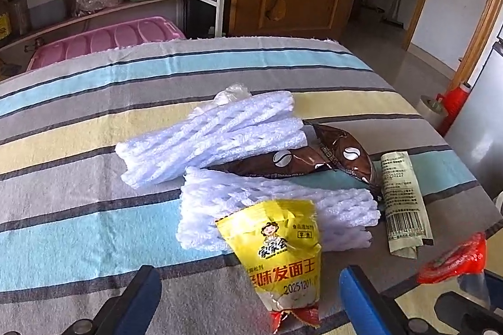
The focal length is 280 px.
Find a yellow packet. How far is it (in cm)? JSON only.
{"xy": [285, 257], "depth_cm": 12.0}
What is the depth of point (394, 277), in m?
0.154
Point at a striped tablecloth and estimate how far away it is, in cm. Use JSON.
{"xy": [26, 193], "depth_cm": 15.8}
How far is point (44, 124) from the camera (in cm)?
20.4
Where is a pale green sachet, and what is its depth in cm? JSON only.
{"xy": [405, 202], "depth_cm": 17.5}
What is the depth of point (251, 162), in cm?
18.1
